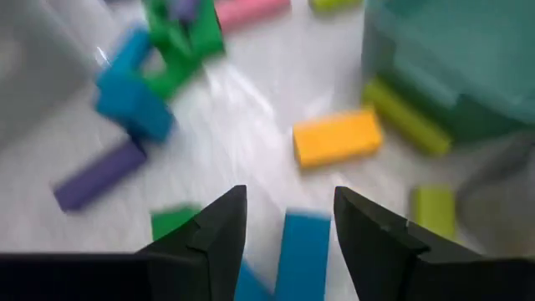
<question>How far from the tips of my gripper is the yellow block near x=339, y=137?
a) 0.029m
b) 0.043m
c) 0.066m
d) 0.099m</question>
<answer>d</answer>
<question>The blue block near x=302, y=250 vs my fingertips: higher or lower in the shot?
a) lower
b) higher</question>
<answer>a</answer>
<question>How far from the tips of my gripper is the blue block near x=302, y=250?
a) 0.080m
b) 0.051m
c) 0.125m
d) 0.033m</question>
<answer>a</answer>
